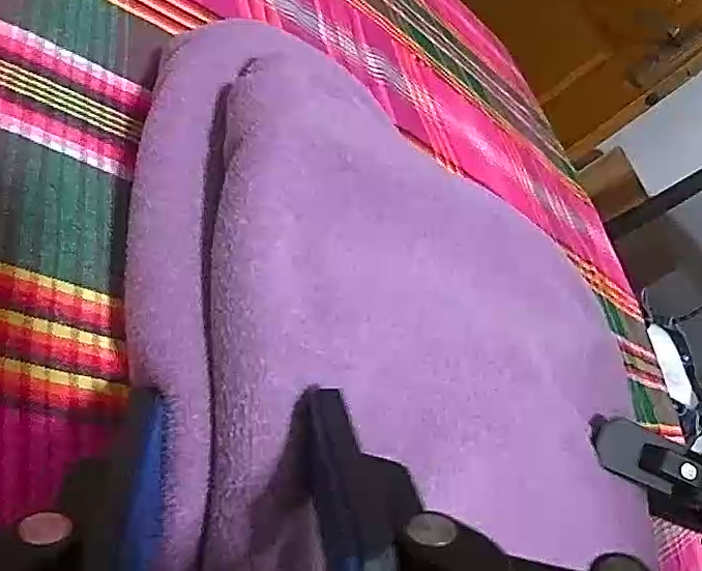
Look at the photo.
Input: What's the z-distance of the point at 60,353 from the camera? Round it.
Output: 5in.
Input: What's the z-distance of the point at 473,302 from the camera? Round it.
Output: 7in.
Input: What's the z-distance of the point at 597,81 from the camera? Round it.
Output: 43in.
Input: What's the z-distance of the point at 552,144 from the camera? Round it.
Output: 26in.
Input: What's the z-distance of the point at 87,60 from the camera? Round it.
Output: 6in.
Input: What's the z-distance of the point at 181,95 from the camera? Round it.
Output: 6in.
